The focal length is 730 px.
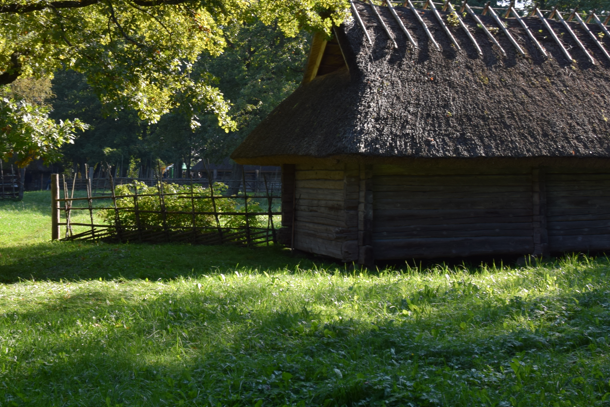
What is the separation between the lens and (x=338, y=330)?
698 centimetres

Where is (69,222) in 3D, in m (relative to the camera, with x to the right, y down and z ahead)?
(-6.43, 0.50, 19.80)

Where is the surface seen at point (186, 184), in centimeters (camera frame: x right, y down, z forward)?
(-447, -75, 2740)

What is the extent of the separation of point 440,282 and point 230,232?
898 cm

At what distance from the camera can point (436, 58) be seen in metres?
15.5

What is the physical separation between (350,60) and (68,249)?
7.78 metres

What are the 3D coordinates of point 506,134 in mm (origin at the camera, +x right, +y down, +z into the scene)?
(3830, -1333, 14187)

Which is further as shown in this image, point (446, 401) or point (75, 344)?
point (75, 344)

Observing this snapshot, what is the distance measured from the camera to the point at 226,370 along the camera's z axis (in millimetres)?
6028

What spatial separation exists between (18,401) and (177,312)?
293 centimetres

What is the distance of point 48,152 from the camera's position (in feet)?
38.9

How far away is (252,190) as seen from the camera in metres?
35.1

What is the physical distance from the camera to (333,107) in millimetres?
14559

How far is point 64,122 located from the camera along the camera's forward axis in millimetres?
12440

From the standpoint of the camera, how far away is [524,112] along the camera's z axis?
14722 millimetres

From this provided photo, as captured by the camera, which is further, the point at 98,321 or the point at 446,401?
the point at 98,321

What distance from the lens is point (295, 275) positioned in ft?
38.4

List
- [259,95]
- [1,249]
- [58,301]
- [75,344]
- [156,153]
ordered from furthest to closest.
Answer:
[156,153]
[259,95]
[1,249]
[58,301]
[75,344]

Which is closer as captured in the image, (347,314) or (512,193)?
(347,314)

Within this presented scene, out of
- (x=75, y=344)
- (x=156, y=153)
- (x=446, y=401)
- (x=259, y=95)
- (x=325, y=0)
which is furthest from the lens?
(x=156, y=153)

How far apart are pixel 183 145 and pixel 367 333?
37.4 meters

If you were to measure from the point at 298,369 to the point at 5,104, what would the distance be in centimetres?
813

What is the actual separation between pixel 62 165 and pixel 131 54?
39992 millimetres
